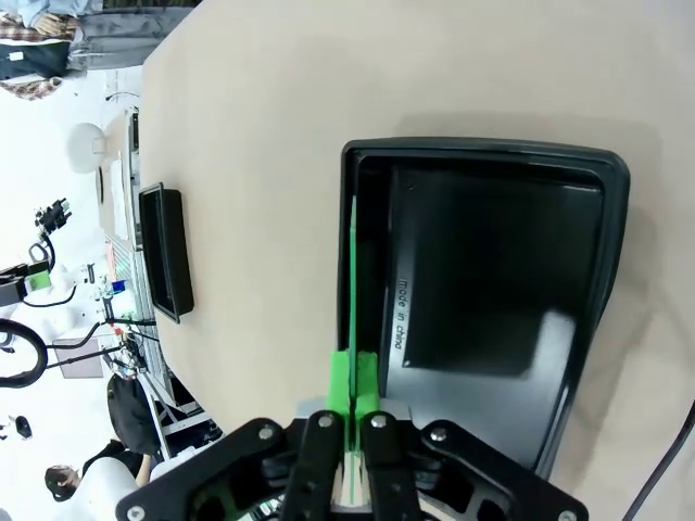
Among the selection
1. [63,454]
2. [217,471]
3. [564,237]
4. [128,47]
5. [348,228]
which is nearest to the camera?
[217,471]

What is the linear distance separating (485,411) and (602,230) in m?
0.12

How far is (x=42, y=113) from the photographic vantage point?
213.6 cm

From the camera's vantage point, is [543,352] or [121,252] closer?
[543,352]

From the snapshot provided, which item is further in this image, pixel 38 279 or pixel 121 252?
pixel 121 252

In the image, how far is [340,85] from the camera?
230 mm

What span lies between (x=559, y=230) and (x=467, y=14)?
11.4 centimetres

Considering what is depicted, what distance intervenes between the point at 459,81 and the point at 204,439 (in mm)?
2582

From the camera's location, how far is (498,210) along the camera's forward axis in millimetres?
168

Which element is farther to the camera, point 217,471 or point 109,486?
point 109,486

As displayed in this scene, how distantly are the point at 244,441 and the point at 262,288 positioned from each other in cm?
26.0

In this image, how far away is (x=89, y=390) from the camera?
8.034 feet

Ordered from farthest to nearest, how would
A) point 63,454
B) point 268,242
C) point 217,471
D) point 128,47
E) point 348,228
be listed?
1. point 63,454
2. point 128,47
3. point 268,242
4. point 348,228
5. point 217,471

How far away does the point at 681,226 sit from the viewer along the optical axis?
0.357 ft

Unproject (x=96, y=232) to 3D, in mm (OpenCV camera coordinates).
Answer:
(-1951, -302, 2583)

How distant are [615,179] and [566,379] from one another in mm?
80

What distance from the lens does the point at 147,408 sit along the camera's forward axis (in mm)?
1588

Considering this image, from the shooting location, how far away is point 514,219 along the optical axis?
0.16m

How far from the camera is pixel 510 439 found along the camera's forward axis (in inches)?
7.13

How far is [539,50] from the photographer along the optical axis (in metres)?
0.14

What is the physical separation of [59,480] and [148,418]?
1179 mm

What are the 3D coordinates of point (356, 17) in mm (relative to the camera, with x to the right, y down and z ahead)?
(6, -159, 207)

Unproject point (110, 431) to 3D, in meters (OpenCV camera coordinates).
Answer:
(-1.921, 1.299, 2.563)
